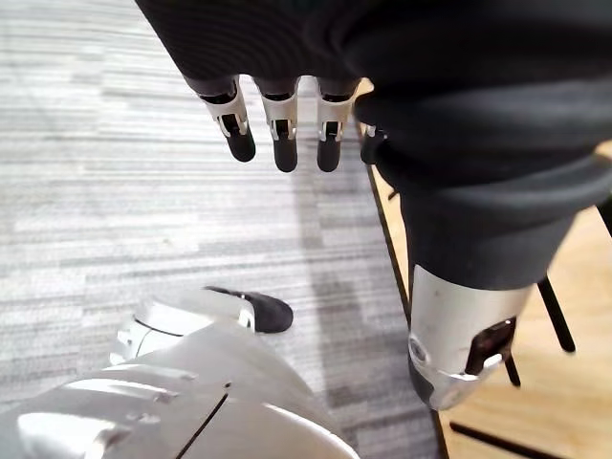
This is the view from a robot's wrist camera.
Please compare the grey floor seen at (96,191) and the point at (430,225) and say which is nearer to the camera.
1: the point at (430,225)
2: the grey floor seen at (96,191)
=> 1: the point at (430,225)
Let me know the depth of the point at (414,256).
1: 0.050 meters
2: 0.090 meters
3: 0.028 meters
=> 2: 0.090 meters
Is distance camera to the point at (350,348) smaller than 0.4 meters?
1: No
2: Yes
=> 1: No
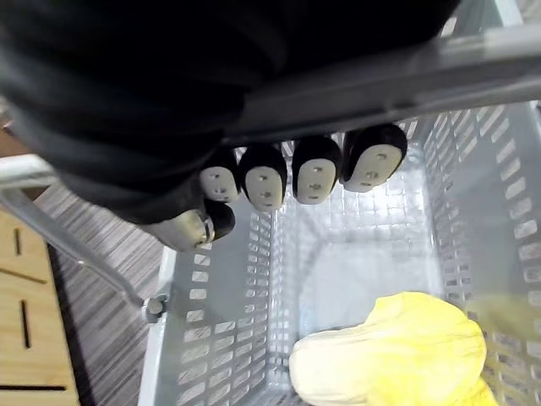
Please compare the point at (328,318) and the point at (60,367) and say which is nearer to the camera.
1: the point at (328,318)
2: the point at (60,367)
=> 1: the point at (328,318)
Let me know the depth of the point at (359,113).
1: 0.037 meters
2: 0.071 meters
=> 2: 0.071 meters
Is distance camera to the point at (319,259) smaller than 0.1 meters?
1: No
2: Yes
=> 1: No
